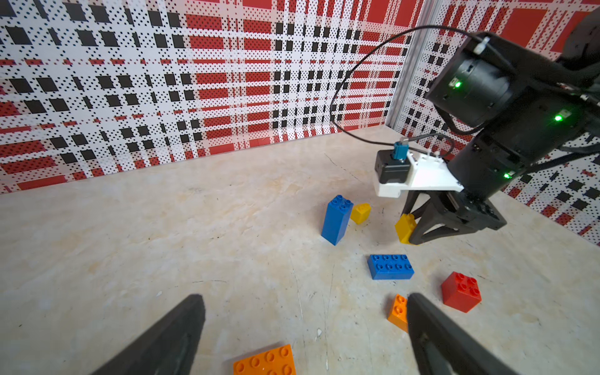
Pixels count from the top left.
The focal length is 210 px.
<question>Camera-relative depth: does the orange brick @ (273, 361) move closer or farther to get to the blue brick @ (390, 267)?</question>
<answer>Farther.</answer>
<question>Does the small yellow brick @ (361, 211) have to move farther from or closer to the camera to get to the orange brick @ (273, 361)?</question>
<answer>Closer.</answer>
<question>Horizontally, does moving the gripper right lead toward the orange brick @ (273, 361)? (Y/N)</question>
<answer>N.</answer>
<question>The red cube @ (461, 294) doesn't move. Which way, right or left, does the orange brick @ (273, 361) need to travel in the image to reach it?</question>
<answer>Right.</answer>
<question>The blue brick @ (390, 267) stays put; if you carried the orange brick @ (273, 361) there, would you move it right or left across the image?</question>
<answer>Right.</answer>
<question>Direction check: does moving the small yellow brick @ (361, 211) to the red cube @ (461, 294) mean going left or right in the image?</question>
<answer>Right.</answer>
<question>The red cube @ (461, 294) won't move. To reach it, does the small yellow brick @ (361, 211) go up or down in the image?</question>
<answer>Down.</answer>
<question>Which vertical image direction should the gripper follow to line up with the orange brick @ (273, 361)?</question>
<answer>Down.</answer>
